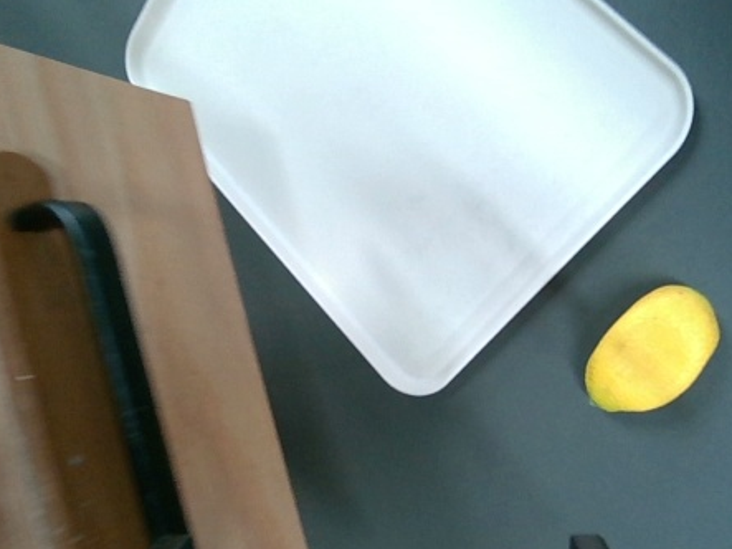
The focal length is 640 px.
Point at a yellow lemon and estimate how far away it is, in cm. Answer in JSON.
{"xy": [651, 348], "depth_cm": 36.1}
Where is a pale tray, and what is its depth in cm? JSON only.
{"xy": [408, 129], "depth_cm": 43.4}
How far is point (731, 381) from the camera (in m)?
0.38
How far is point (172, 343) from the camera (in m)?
0.27
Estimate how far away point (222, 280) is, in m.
0.30
